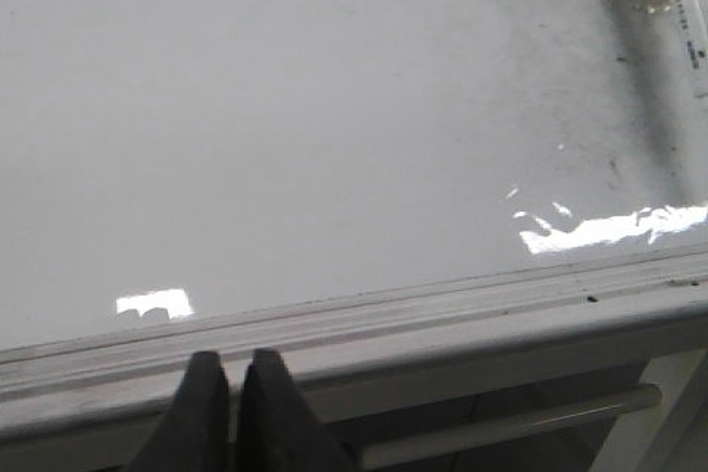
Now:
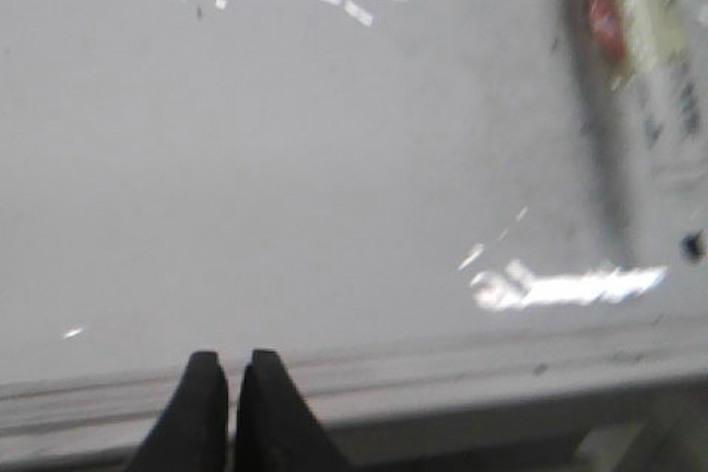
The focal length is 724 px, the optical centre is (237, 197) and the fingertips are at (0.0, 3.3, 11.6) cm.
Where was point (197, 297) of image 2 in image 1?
[229, 249]
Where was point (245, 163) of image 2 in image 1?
[266, 117]
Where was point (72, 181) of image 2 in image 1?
[92, 142]
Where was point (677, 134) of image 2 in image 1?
out of view
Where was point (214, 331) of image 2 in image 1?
[248, 282]
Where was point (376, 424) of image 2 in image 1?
[424, 362]
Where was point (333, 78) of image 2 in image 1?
[352, 26]
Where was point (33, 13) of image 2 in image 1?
out of view
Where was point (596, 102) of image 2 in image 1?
[632, 29]
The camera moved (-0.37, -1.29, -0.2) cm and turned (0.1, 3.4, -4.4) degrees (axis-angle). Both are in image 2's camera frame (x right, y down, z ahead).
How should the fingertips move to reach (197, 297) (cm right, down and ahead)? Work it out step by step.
In image 1: (229, 249)
Lens distortion: small
Without the rotation = (229, 249) rotated by (-0.1, -3.4, 4.4) degrees = (182, 248)
Shift in y = 248 - 297 = -49 px
Pixels from centre = 248 - 197 = 51 px
Depth = (focal length * move down - pixels from centre * move ahead) / shift = (724 * (-1.29) - 51 * (-0.2)) / (-49) = (-933.96 - (-10.2)) / (-49) = -923.76 / (-49) = 18.9 cm
Right of the camera = (x - centre x) * depth / focal length = (197 - 237) * 18.9 / 724 = -1.0 cm
Down from the camera = (y - centre y) * depth / focal length = (297 - 197) * 18.9 / 724 = 2.6 cm
Offset = (right, down, depth) - fingertips = (-1.0, 2.6, 18.9) - (0.0, 3.3, 11.6) = (-1.0, -0.7, 7.3) cm
Would closing now pinch that exact spot? no
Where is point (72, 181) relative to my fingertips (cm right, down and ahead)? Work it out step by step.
In image 1: (92, 142)
Lens distortion: small
Without the rotation = (92, 142) rotated by (-0.1, -3.4, 4.4) degrees = (51, 130)
Shift in y = 130 - 181 = -51 px
Pixels from centre = 130 - 197 = -67 px
Depth = (focal length * move down - pixels from centre * move ahead) / shift = (724 * (-1.29) - (-67) * (-0.2)) / (-51) = (-933.96 - 13.4) / (-51) = -947.36 / (-51) = 18.6 cm
Right of the camera = (x - centre x) * depth / focal length = (72 - 237) * 18.6 / 724 = -4.2 cm
Down from the camera = (y - centre y) * depth / focal length = (181 - 197) * 18.6 / 724 = -0.4 cm
Offset = (right, down, depth) - fingertips = (-4.2, -0.4, 18.6) - (0.0, 3.3, 11.6) = (-4.2, -3.7, 7.0) cm
Would closing now pinch that exact spot? no
